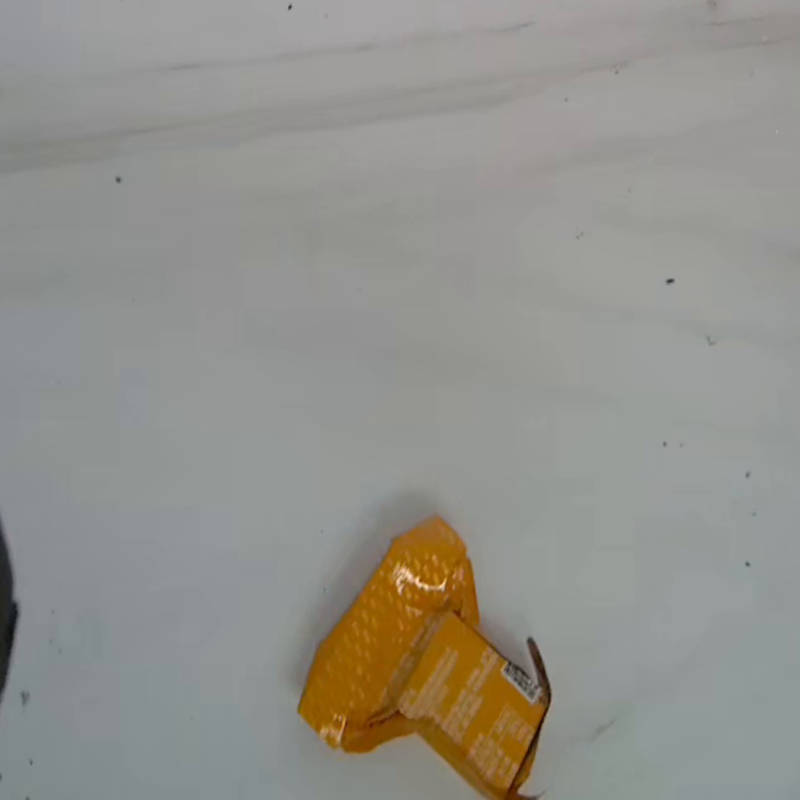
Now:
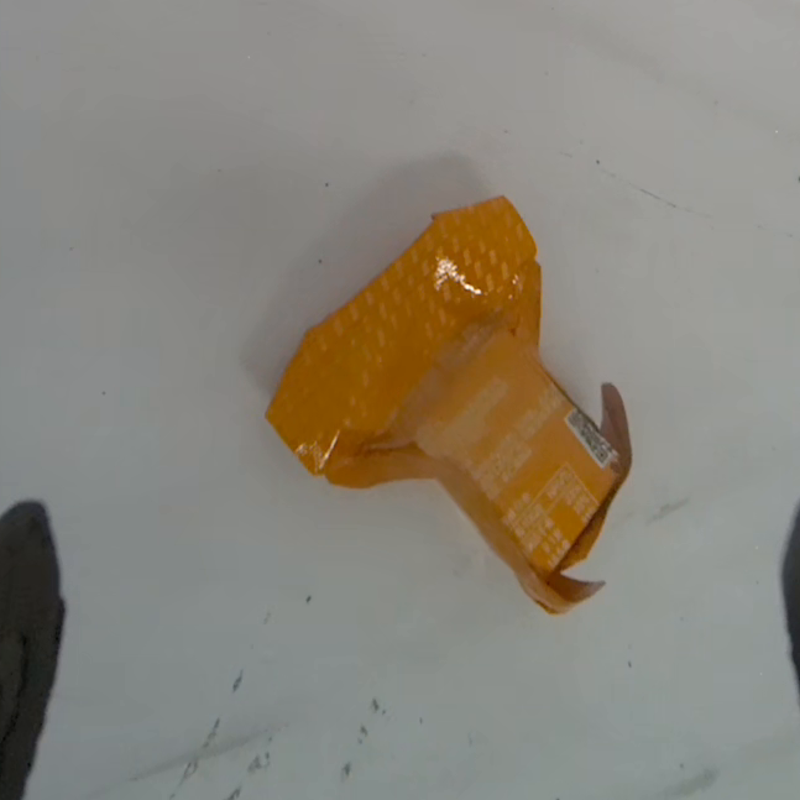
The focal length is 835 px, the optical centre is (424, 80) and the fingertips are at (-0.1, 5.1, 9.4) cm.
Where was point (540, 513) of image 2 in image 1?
[493, 746]
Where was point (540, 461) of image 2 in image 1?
[488, 707]
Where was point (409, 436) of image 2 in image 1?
[395, 706]
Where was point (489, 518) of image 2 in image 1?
[458, 757]
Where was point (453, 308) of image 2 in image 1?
[414, 604]
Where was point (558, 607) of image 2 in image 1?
out of view
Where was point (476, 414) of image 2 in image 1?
[438, 680]
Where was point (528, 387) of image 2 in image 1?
[472, 652]
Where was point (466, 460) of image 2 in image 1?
[436, 716]
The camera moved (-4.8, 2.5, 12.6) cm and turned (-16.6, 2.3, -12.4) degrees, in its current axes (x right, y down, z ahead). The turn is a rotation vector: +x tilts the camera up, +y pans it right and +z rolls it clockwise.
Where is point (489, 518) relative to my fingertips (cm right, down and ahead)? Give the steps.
Same point in image 1: (458, 757)
Lens distortion: small, but non-square pixels can throw off triangulation
Depth by eye: about 17.6 cm
Right of the camera: about 1.4 cm
Down from the camera: about 8.7 cm
Offset = (right, down, depth) - fingertips = (1.4, 8.7, 17.6) - (-0.1, 5.1, 9.4) = (1.5, 3.6, 8.2) cm
Would the fingertips close on that exact spot? no
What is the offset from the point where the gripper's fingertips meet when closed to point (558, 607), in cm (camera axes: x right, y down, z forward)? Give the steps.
Same point in image 1: out of view, so can't triangulate
Depth by eye: about 17.3 cm
Right of the camera: about 2.8 cm
Down from the camera: about 10.2 cm
Offset = (right, down, depth) - fingertips = (2.8, 10.2, 17.3) - (-0.1, 5.1, 9.4) = (2.9, 5.1, 7.9) cm
Would the fingertips close on that exact spot? no
